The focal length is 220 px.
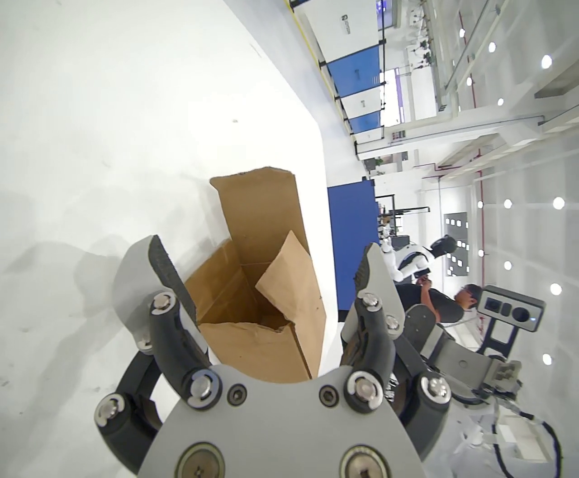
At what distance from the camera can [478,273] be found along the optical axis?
20.707 feet

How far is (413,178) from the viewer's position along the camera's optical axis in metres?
6.54

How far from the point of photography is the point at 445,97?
537.6cm

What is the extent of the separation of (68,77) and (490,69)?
823.4 cm

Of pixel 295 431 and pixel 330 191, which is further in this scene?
pixel 330 191

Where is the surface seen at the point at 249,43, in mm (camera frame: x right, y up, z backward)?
(-44, 276, -283)

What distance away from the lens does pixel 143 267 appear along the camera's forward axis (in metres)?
0.08

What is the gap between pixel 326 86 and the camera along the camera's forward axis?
13.157 feet

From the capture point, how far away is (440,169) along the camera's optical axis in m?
6.35

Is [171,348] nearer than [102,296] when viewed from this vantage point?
Yes

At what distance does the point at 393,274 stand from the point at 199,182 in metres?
2.27

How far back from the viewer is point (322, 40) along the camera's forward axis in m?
3.13

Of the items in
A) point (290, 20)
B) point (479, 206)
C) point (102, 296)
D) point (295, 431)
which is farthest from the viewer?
point (479, 206)

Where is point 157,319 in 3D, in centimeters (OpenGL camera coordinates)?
(-4.1, -2.4, -7.0)

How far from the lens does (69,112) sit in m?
0.10

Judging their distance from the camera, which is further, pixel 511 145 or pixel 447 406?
pixel 511 145

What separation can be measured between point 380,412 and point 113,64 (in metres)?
0.22

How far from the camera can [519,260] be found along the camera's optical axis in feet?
17.89

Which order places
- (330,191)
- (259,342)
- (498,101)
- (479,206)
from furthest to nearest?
(479,206) > (498,101) > (330,191) > (259,342)

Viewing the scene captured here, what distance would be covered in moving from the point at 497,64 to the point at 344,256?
7378mm

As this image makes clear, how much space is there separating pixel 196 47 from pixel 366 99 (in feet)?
19.18

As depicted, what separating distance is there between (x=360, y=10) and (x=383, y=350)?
4241 mm

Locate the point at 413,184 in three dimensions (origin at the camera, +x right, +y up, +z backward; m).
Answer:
(4.062, 1.850, -6.553)
